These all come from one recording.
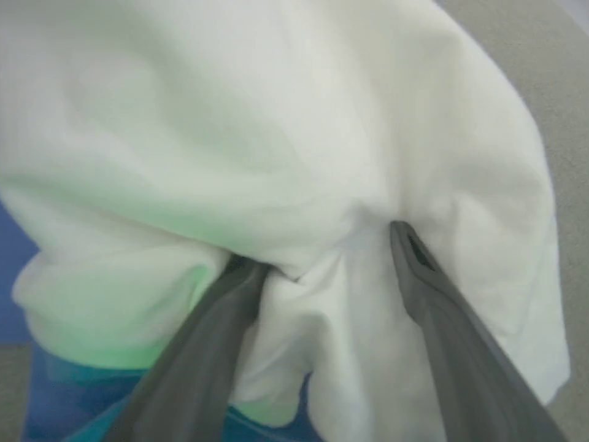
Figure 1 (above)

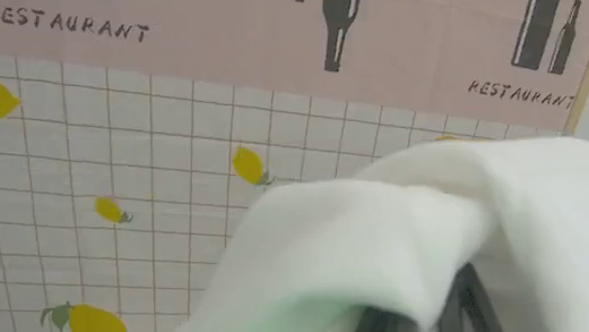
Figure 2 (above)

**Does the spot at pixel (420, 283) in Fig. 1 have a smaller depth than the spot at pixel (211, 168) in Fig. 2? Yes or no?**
Yes.

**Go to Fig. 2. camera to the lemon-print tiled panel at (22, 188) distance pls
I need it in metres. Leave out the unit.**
0.794

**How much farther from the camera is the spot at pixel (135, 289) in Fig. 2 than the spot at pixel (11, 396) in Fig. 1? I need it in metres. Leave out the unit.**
0.781

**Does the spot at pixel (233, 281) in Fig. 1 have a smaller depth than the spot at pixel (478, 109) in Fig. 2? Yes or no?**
Yes.

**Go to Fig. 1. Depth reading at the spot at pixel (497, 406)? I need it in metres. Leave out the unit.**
0.050

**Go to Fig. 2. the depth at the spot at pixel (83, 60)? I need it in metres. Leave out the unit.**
0.725

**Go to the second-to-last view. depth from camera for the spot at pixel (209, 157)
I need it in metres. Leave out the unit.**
0.083

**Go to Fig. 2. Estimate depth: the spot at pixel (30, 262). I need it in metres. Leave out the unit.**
0.841

